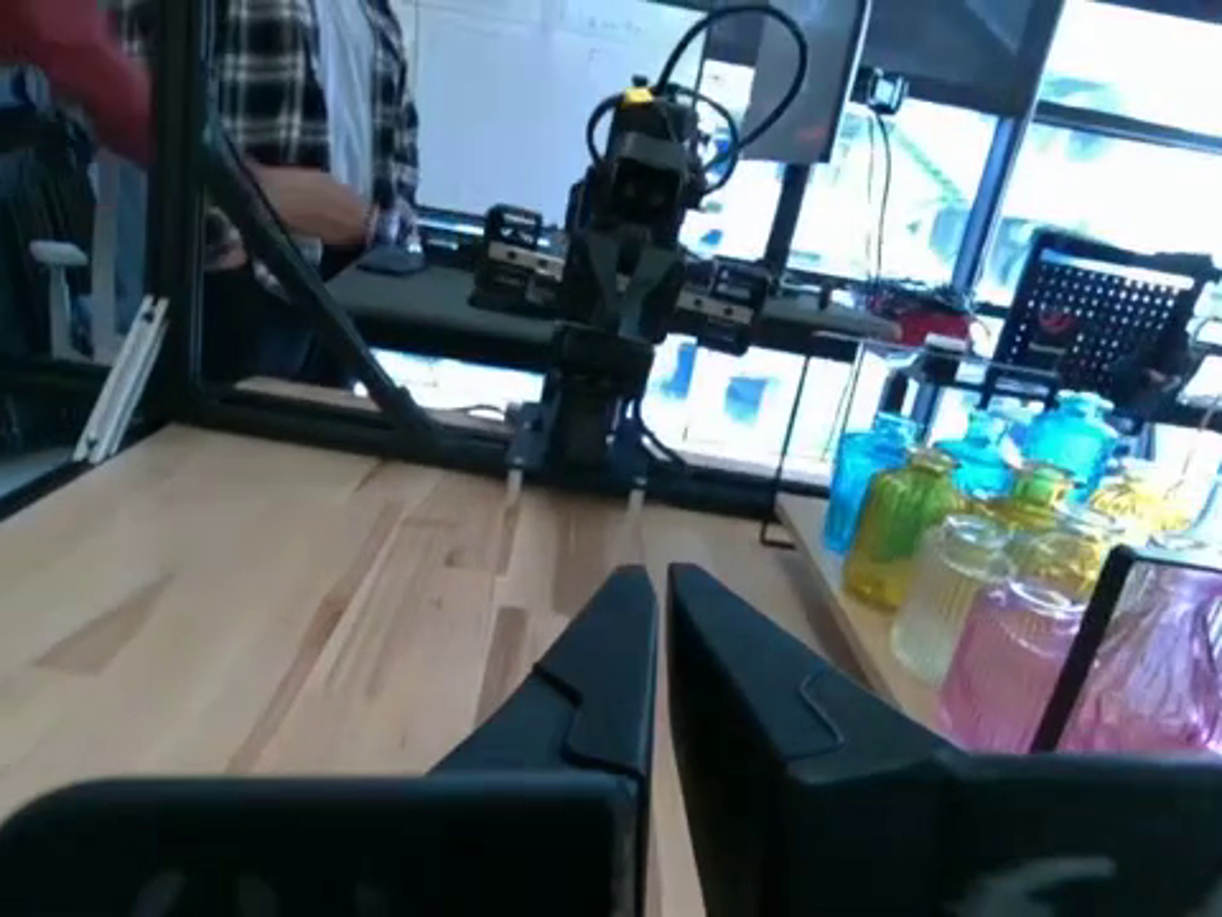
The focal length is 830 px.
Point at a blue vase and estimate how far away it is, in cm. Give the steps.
Pixel: (874, 454)
Endpoints: (825, 523), (896, 415)
Size in pixels = √((896 − 825)² + (523 − 415)²) = 129 px
True size ≈ 9.3 cm
Depth = focal length × true size ÷ size in pixels = 830 × 9.3 ÷ 129 = 59.8 cm
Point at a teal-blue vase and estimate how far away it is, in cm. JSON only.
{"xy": [981, 475], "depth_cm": 51.9}
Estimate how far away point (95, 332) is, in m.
0.74
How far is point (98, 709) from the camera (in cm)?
37.1
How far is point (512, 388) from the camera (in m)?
1.10
